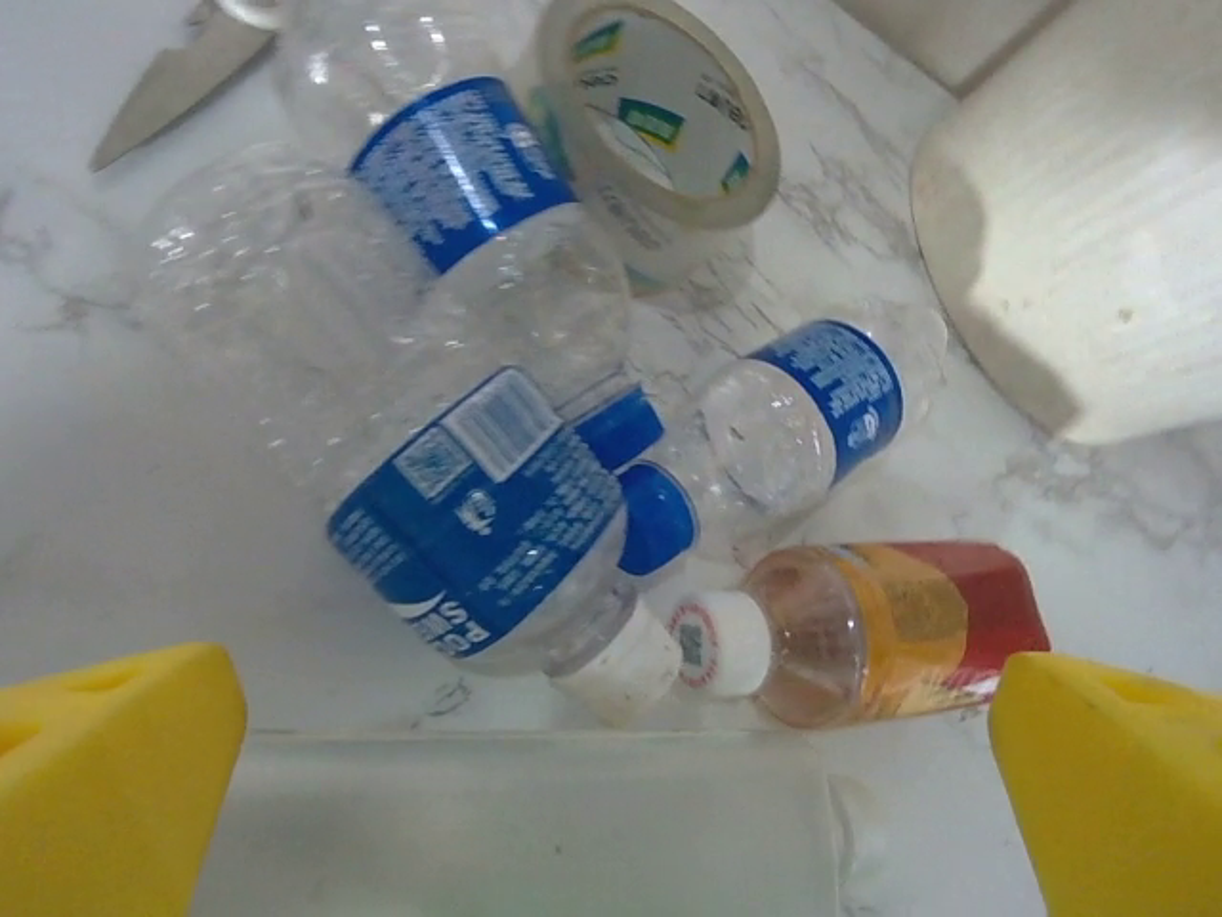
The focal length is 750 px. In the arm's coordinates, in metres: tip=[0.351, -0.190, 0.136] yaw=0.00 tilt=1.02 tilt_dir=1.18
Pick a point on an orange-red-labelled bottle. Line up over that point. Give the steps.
Orange-red-labelled bottle: pixel (898, 621)
Where the gripper would land: (365, 719)
Gap right in the picture ≈ 0.137 m
Gap up in the picture ≈ 0.030 m
Picture right, in the arm's axes = (cos(yaw), sin(yaw)) = (cos(0.00), sin(0.00)) = (1.000, 0.000)
Picture up, in the arm's axes = (-sin(yaw), cos(yaw)) = (0.000, 1.000)
Move = gap right * picture right + gap up * picture up = 0.137 * (1.000, 0.000) + 0.030 * (0.000, 1.000) = (0.137, 0.030) m
Goal = tip + move = (0.351, -0.190) + (0.137, 0.030) = (0.488, -0.160) m
Distance to move = sqrt(0.137^2 + 0.030^2) = 0.140 m
Lined up before the move (within 0.02 m)? 0.140 >= 0.02, so no
